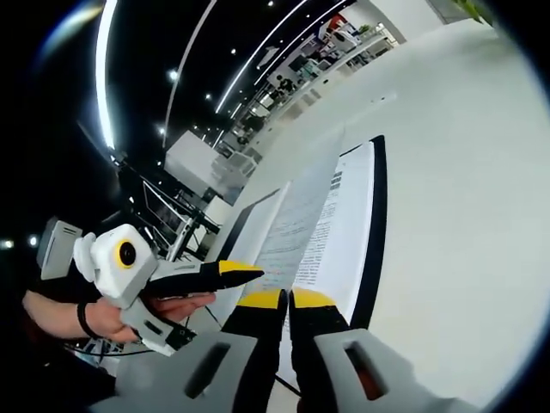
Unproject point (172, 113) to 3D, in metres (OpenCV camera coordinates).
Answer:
(-2.547, -2.264, 3.218)

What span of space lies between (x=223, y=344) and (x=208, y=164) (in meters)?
4.78

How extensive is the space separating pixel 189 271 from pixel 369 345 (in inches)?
7.39

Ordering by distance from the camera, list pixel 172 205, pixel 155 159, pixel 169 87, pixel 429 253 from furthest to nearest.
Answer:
1. pixel 155 159
2. pixel 169 87
3. pixel 172 205
4. pixel 429 253

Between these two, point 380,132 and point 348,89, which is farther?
point 348,89

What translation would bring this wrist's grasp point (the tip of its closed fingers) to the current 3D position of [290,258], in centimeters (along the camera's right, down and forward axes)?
(0.6, -0.3, 9.2)

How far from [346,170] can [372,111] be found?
0.17 m

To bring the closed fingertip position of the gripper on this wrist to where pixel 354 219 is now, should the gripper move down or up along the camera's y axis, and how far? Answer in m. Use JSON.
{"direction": "up", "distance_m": 0.052}

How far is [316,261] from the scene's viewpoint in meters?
0.18

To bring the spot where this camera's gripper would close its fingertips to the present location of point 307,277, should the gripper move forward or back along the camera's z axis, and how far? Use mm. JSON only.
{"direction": "forward", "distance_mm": 46}

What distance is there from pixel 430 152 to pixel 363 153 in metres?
0.10

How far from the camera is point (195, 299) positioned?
0.18 metres

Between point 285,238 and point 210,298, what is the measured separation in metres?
0.13

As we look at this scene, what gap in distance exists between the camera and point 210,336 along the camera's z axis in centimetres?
5.3

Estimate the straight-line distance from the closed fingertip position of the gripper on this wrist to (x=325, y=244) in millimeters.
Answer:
75

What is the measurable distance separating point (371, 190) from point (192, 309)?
253 mm

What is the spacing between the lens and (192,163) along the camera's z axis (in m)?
4.10

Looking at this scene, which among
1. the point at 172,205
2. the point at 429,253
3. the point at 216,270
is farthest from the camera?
the point at 172,205

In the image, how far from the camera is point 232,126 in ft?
15.59

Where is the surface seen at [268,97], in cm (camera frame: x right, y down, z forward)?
(-37.3, -317.6, 440.9)

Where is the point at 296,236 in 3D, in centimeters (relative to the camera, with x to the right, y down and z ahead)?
(2.0, 3.3, 23.5)

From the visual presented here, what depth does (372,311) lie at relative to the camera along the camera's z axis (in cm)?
10.6

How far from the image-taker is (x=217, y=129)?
467.5cm

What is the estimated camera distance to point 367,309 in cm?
11.0

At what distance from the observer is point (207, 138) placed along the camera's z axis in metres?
4.61

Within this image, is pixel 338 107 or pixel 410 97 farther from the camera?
pixel 338 107

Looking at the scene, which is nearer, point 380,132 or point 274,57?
point 380,132
